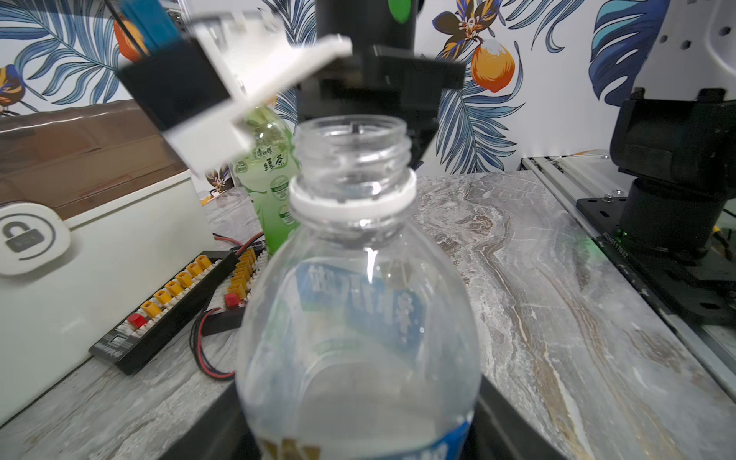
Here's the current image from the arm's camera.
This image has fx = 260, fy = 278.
I'd like the distance from the camera to the spot at pixel (662, 58). Roughly is fine.
Answer:
Roughly 230 millimetres
Checking: how far is the green bottle at (270, 179) from my camera right now? Roughly is fine.
Answer:
Roughly 253 millimetres
Looking at this photo, would you say the black connector board at (175, 303) is nearer to the camera than the spot at pixel (543, 41)?
Answer:
Yes
How far does the black connector board at (175, 303) sit from the green bottle at (270, 179)? Roughly is fine.
Answer:
Roughly 171 millimetres
